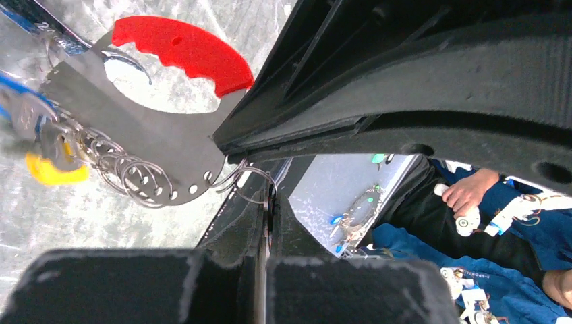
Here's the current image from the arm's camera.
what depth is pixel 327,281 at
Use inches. That's 1.3 inches.
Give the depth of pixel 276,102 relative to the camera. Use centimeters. I'd estimate 10.9 centimeters.
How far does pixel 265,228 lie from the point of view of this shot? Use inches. Estimated at 3.8 inches.
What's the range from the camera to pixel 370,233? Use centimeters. Close to 96.3 centimeters.
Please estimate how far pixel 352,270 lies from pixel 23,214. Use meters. It comes to 0.302 meters.
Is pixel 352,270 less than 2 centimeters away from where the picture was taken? no
